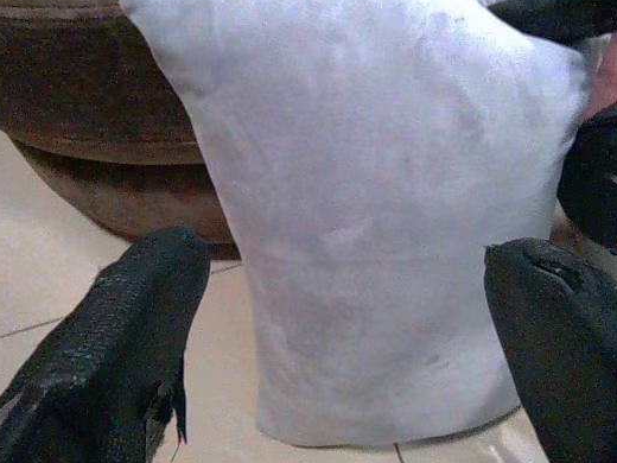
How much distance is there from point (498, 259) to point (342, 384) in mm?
297

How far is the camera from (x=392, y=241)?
0.905 feet

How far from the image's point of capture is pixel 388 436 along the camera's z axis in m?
0.43

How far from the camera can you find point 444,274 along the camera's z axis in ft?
0.96

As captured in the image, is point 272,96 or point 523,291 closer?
point 523,291

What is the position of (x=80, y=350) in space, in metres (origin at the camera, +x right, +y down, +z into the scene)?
(-0.029, 0.015, 0.061)

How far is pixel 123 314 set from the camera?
66 mm

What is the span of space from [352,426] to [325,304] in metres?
0.16

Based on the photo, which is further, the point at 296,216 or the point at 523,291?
the point at 296,216

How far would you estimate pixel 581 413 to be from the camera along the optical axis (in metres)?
0.07

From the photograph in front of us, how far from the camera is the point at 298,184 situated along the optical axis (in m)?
0.27

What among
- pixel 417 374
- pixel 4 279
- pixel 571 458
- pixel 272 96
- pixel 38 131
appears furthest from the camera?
pixel 4 279

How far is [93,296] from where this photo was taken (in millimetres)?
70

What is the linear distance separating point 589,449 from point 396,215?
20.1 cm

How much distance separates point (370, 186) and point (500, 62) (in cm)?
9.1

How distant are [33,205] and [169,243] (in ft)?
2.45

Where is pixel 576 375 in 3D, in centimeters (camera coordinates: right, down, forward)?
(4.0, 2.2, 7.3)

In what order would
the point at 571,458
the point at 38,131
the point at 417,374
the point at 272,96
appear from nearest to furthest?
the point at 571,458 → the point at 272,96 → the point at 417,374 → the point at 38,131

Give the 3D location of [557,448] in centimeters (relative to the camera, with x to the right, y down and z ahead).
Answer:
(4.1, 3.5, 8.0)

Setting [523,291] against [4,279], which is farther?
[4,279]

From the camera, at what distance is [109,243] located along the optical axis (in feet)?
2.14

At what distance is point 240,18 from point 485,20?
0.414 ft

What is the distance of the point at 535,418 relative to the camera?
0.09m
